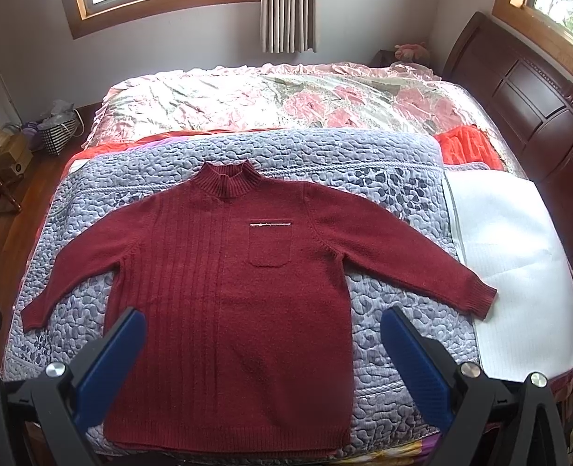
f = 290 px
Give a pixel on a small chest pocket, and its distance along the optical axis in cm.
column 270, row 243, 59 cm
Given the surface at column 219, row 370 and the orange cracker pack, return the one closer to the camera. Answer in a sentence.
The camera can't see the orange cracker pack from here.
